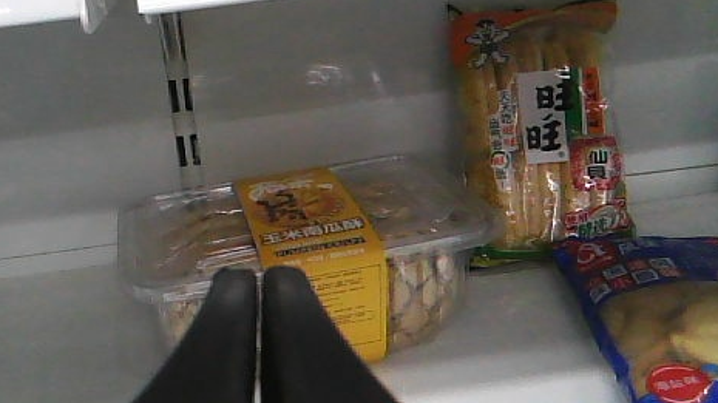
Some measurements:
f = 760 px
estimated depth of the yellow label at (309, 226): 0.480 meters
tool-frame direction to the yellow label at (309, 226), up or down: down
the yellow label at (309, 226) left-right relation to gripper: right
